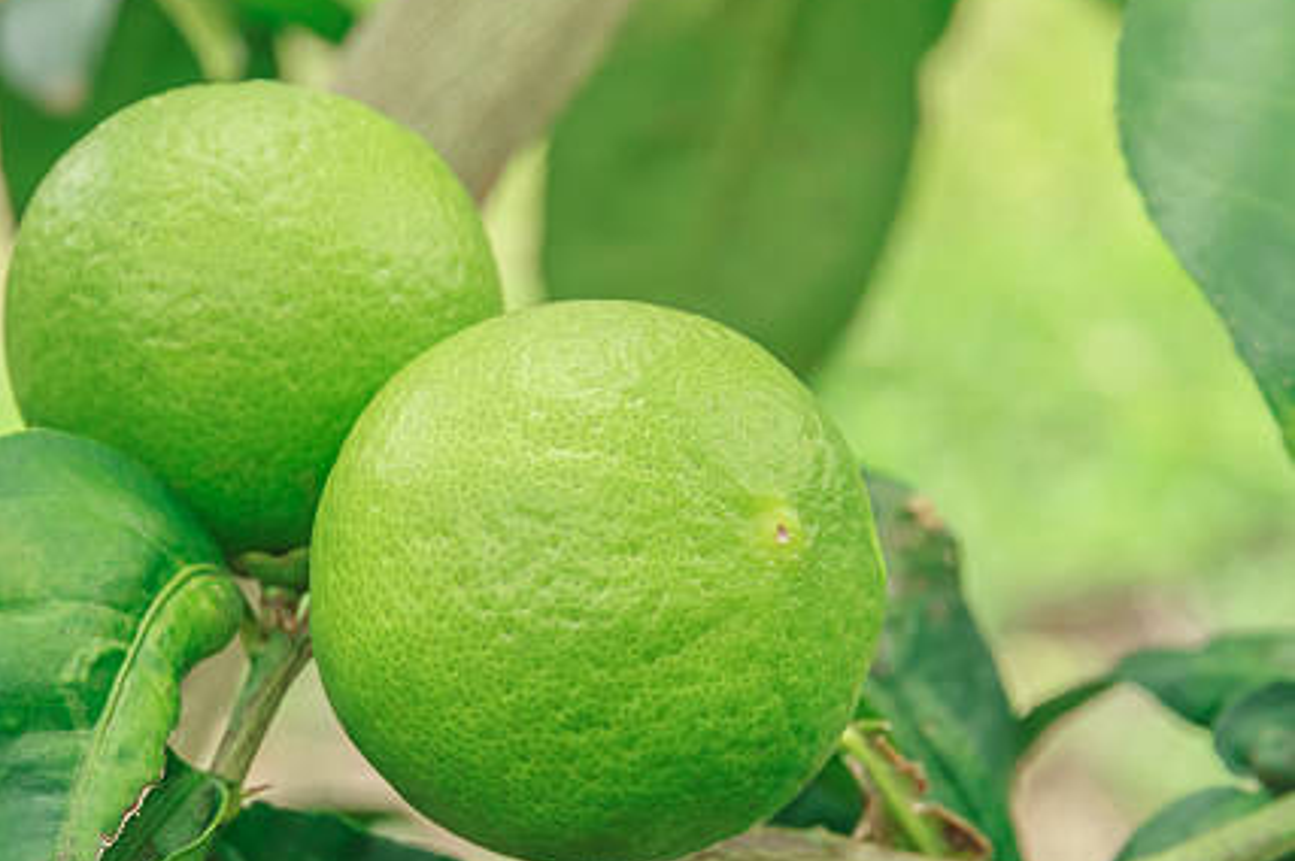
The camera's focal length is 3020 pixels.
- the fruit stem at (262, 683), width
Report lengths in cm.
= 0.4
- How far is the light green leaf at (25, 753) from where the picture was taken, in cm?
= 27.4
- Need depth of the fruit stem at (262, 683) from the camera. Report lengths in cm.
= 30.2
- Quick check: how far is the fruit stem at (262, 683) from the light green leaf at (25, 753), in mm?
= 35
